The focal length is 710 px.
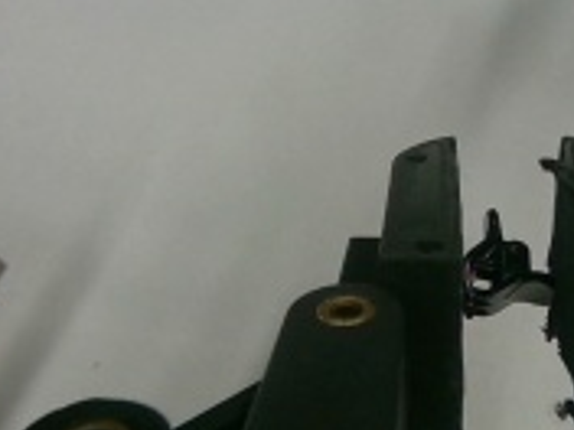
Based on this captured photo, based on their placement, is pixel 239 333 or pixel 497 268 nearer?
pixel 497 268

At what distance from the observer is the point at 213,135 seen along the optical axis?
8.96 inches

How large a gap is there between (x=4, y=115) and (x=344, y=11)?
0.114 metres

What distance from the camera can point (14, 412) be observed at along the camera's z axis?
0.646 ft

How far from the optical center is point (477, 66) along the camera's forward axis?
223mm

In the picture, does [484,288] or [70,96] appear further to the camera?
[70,96]

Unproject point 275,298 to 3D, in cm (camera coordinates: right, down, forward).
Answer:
(-0.2, 2.2, 19.8)

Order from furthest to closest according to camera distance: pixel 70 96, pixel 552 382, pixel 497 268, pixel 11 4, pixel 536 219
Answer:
1. pixel 11 4
2. pixel 70 96
3. pixel 536 219
4. pixel 552 382
5. pixel 497 268

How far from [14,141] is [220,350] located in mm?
100

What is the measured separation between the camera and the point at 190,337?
19.7 centimetres

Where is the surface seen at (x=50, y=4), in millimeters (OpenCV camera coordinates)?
(-81, -75, 268)

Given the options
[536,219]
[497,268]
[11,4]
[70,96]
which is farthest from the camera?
[11,4]

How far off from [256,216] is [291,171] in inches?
0.70

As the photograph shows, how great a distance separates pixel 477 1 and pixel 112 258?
144mm

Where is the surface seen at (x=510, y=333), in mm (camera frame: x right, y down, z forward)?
(58, 31, 179)

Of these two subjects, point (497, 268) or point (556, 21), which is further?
point (556, 21)

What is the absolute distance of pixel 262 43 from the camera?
9.56 inches

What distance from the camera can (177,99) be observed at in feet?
0.779

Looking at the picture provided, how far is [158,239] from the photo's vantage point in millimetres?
213

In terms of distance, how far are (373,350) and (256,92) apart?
175mm

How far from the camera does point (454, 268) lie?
0.075 metres

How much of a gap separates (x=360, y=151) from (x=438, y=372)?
0.463ft

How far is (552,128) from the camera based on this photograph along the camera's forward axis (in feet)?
0.679
